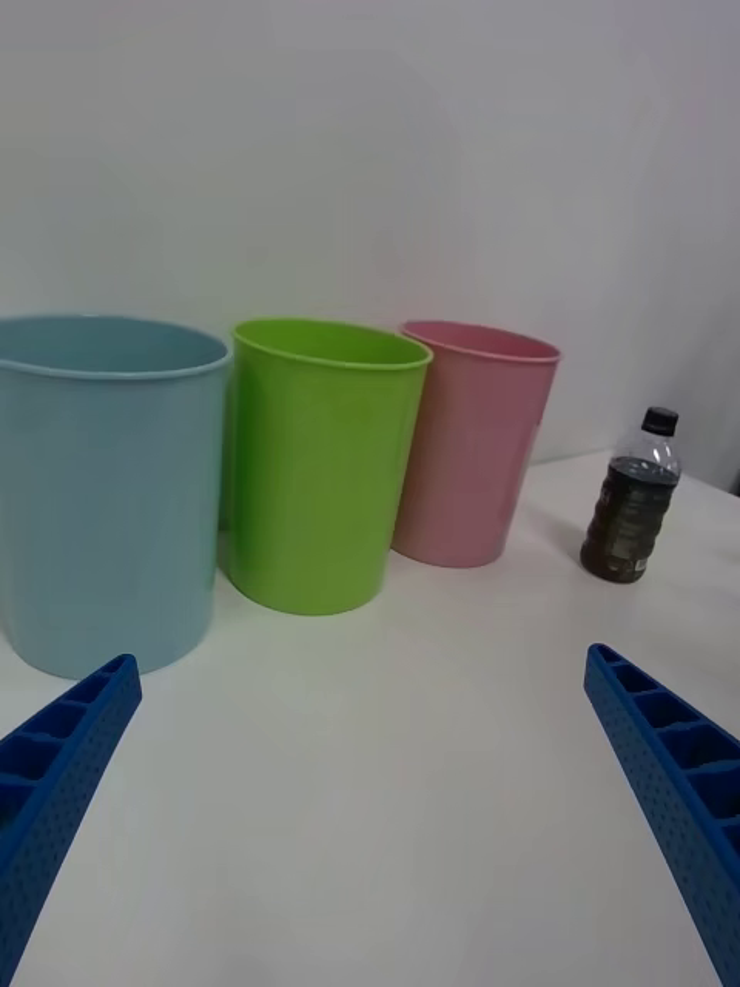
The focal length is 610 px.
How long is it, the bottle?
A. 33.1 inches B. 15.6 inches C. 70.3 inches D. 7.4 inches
D.
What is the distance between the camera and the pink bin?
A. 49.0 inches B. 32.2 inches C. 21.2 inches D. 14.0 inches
C.
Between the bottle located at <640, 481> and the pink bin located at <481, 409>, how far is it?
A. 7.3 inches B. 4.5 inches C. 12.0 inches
A.
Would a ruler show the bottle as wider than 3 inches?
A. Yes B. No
B.
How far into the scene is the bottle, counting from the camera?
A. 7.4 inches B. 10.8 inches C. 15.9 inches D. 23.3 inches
D.
